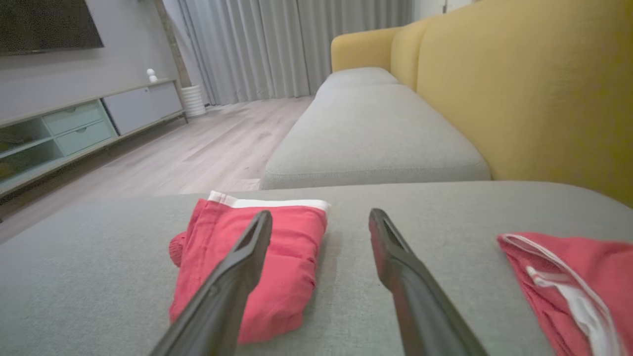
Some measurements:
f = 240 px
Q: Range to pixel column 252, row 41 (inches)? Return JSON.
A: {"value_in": 130.3}
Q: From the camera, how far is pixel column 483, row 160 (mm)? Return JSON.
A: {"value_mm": 556}
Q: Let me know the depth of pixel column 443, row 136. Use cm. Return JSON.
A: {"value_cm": 63.0}
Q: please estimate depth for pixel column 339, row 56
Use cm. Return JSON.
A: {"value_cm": 250.6}
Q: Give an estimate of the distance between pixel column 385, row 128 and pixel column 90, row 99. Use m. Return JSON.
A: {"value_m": 2.276}
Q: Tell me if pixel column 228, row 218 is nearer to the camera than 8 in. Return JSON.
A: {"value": false}
